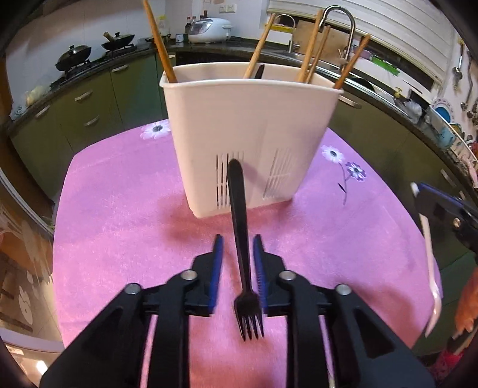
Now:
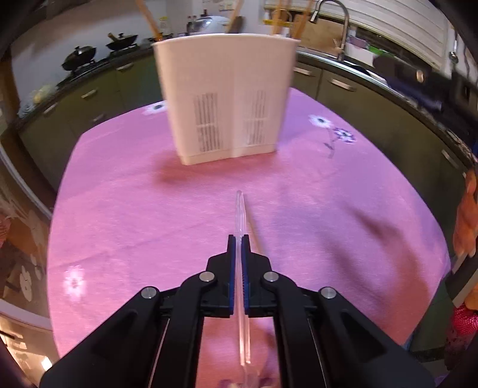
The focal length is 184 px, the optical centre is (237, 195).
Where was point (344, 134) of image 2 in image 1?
[356, 170]
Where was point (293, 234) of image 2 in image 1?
hidden
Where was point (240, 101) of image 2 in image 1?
[267, 159]
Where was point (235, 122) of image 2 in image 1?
[258, 179]
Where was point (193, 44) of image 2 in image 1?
[219, 92]
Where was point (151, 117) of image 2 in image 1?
[150, 143]
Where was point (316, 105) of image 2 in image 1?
[327, 133]
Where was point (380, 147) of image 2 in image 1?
[381, 165]
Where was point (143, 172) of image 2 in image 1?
[150, 222]
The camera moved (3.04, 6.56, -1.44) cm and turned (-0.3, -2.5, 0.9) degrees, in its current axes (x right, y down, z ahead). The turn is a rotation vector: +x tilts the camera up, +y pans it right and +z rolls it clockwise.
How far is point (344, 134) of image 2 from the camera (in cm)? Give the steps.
In image 1: (356, 170)
Lens distortion: too large to triangulate
Estimated depth ≈ 30.4 cm
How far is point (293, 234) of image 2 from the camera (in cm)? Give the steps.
In image 1: hidden, so can't triangulate
Estimated depth ≈ 17.8 cm
